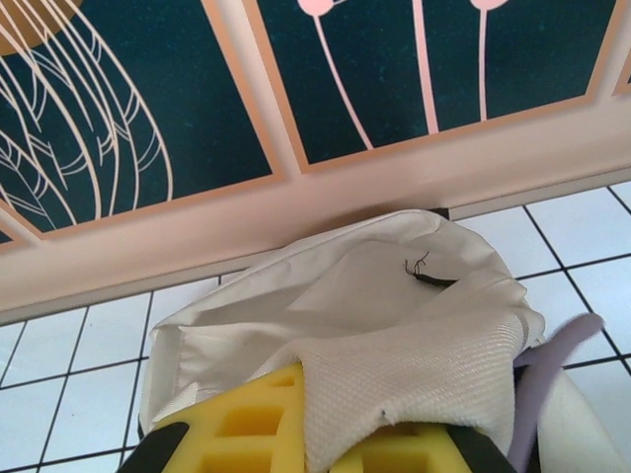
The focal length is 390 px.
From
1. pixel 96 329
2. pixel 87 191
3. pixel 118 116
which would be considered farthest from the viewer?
pixel 96 329

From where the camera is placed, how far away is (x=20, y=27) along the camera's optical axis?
0.32 metres

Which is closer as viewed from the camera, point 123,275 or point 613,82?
point 613,82

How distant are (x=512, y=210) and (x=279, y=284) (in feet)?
0.98

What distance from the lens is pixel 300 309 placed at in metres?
0.43

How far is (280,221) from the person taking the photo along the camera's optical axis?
0.51m

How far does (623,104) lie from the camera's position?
42.9 centimetres

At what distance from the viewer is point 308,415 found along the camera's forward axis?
66mm

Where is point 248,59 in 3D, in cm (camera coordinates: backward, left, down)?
(-35.4, 6.1, -16.1)

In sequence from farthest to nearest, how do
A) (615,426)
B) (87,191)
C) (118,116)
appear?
1. (87,191)
2. (118,116)
3. (615,426)

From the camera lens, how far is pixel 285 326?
1.345ft

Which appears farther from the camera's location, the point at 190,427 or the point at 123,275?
the point at 123,275

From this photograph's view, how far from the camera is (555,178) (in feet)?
1.63

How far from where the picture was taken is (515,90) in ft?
1.32

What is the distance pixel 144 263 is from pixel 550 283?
50.5cm

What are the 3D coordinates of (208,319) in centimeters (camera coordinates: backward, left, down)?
(-45.1, 12.4, 9.6)

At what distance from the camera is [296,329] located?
0.40 m

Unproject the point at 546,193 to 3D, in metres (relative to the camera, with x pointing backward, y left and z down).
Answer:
(-0.486, -0.289, -0.054)

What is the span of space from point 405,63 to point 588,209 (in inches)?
11.15

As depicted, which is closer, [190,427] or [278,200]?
[190,427]

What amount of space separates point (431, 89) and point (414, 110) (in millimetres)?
26

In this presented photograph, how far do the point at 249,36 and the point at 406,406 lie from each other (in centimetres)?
34.9

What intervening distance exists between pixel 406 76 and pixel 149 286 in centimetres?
42.4
